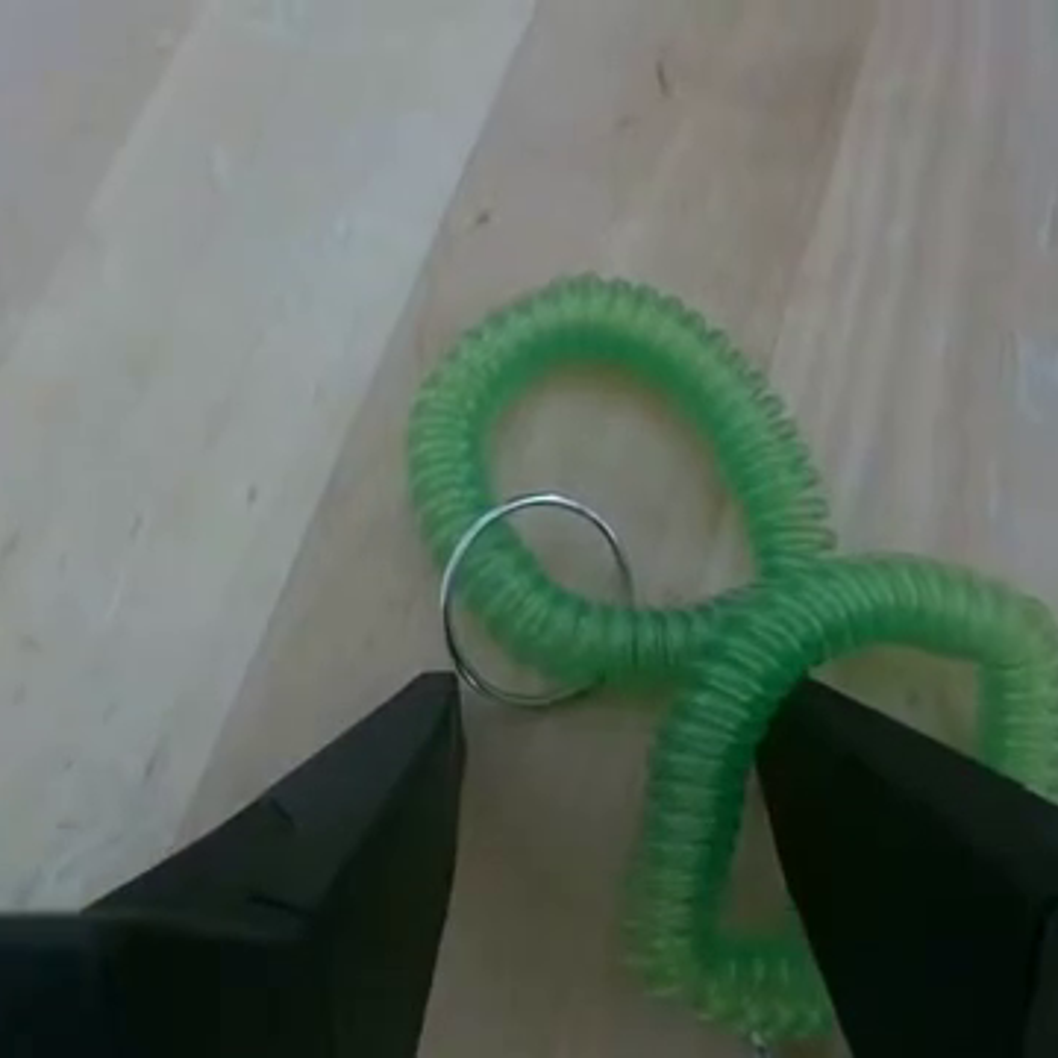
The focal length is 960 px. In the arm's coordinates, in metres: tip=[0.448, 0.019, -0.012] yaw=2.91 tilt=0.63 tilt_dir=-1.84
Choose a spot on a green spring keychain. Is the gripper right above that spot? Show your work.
Green spring keychain: pixel (742, 636)
Spot straight below the gripper: (598, 704)
Error right in the picture ≈ 0.013 m
Error up in the picture ≈ 0.005 m
Picture right, in the arm's axes = (cos(yaw), sin(yaw)) = (cos(2.91), sin(2.91)) = (-0.973, 0.230)
Picture up, in the arm's axes = (-sin(yaw), cos(yaw)) = (-0.230, -0.973)
Move = error right × picture right + error up × picture up = 0.013 × (-0.973, 0.230) + 0.005 × (-0.230, -0.973) = (-0.014, -0.002) m
Goal = tip + move = (0.448, 0.019) + (-0.014, -0.002) = (0.434, 0.017) m
Length of the move = √((-0.014)² + (-0.002)²) = 0.014 m
Lined up (within 0.02 m)? 0.014 < 0.02, so yes
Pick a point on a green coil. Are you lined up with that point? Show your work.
Green coil: pixel (695, 853)
Spot straight below the gripper: (598, 704)
Error right in the picture ≈ 0.008 m
Error up in the picture ≈ -0.017 m
Picture right, in the arm's axes = (cos(yaw), sin(yaw)) = (cos(2.91), sin(2.91)) = (-0.973, 0.230)
Picture up, in the arm's axes = (-sin(yaw), cos(yaw)) = (-0.230, -0.973)
Move = error right × picture right + error up × picture up = 0.008 × (-0.973, 0.230) + (-0.017) × (-0.230, -0.973) = (-0.004, 0.018) m
Goal = tip + move = (0.448, 0.019) + (-0.004, 0.018) = (0.444, 0.037) m
Length of the move = √((-0.004)² + 0.018²) = 0.018 m
Lined up (within 0.02 m)? 0.018 < 0.02, so yes
